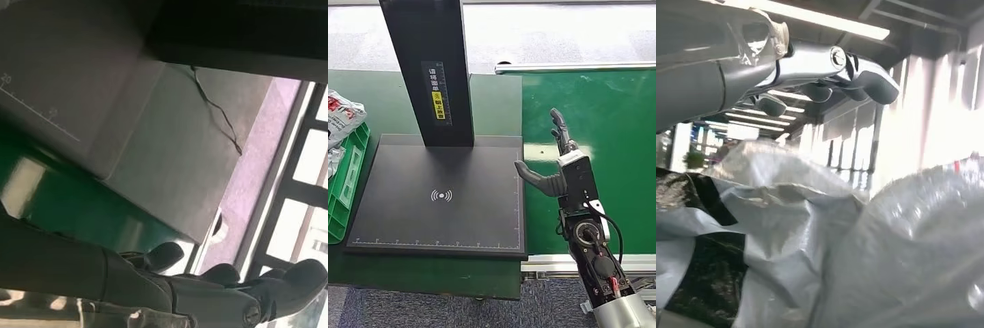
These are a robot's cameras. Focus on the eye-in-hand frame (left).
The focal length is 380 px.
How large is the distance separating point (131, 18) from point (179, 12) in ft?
0.165

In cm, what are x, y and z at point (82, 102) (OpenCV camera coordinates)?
(-6.9, -5.4, 35.1)

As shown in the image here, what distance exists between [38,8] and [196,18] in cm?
14.6

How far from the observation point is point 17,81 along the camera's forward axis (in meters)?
0.299

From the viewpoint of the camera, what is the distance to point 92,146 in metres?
0.373

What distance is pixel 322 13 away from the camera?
1.009 ft

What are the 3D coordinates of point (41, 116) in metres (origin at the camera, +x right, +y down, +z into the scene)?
(-0.095, -0.038, 0.321)

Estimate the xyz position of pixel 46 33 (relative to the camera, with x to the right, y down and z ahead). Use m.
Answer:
(-0.087, -0.099, 0.310)

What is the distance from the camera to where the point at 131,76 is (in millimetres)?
391

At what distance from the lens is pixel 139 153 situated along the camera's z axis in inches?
18.26

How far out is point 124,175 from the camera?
1.482 ft

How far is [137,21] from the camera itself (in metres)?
0.380

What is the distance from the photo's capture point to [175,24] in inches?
15.13

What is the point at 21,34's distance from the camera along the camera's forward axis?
29.3 centimetres

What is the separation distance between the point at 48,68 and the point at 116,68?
7.4 centimetres
